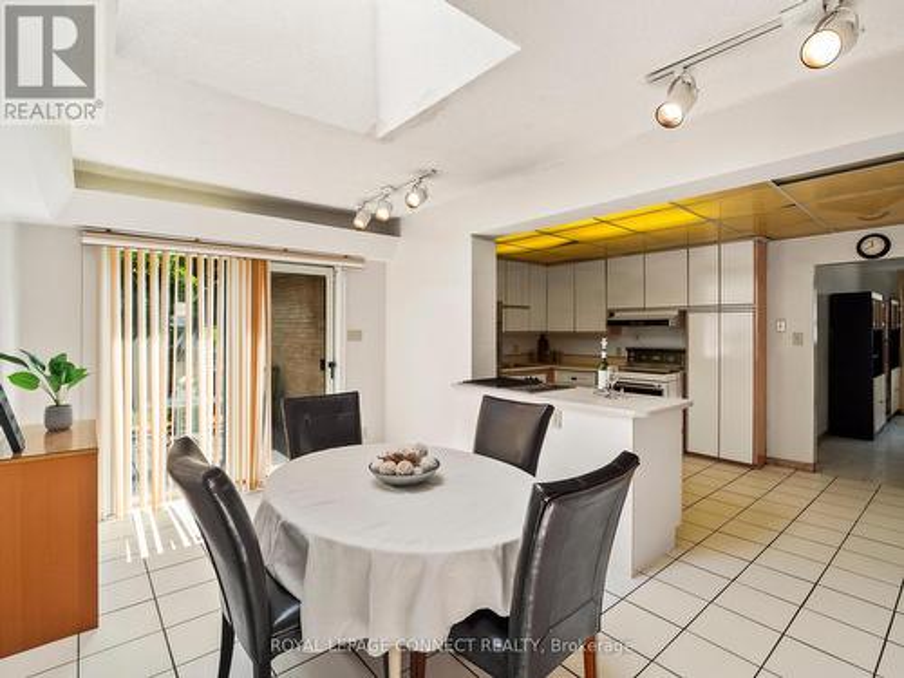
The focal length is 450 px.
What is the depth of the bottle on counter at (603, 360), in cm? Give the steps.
Endpoints: (604, 336), (602, 391)
True size ≈ 36.5 cm
Size in pixels = sqrt((604 - 602)^2 + (391 - 336)^2) = 55 px
Depth = focal length * true size / size in pixels = 450 * 36.5 / 55 = 298.6 cm
